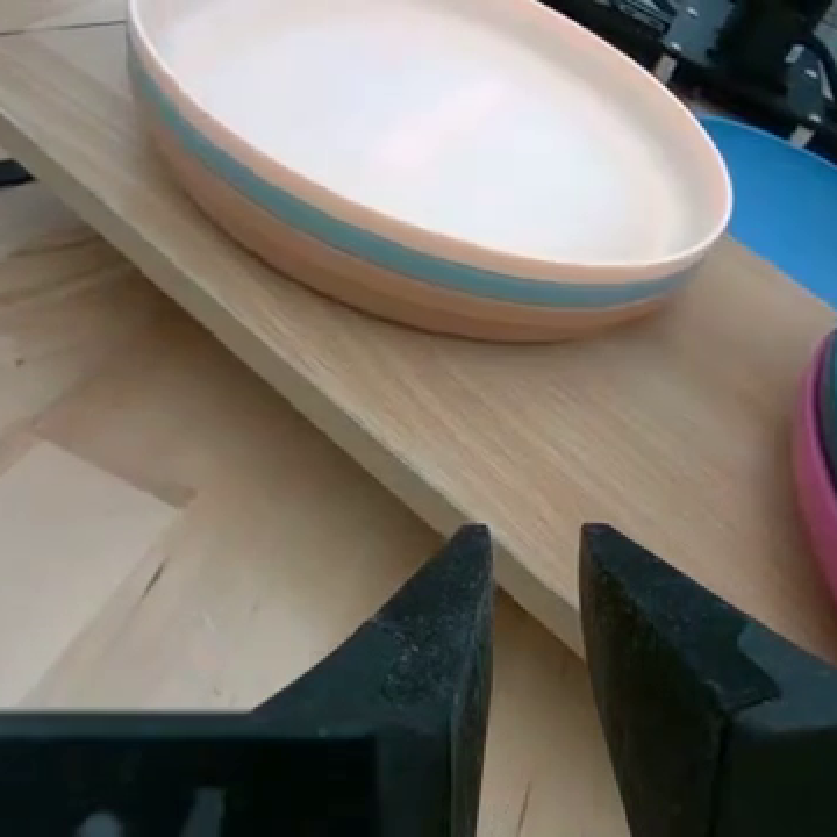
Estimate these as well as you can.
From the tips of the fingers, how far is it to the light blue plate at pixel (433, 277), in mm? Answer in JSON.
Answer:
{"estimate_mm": 94}
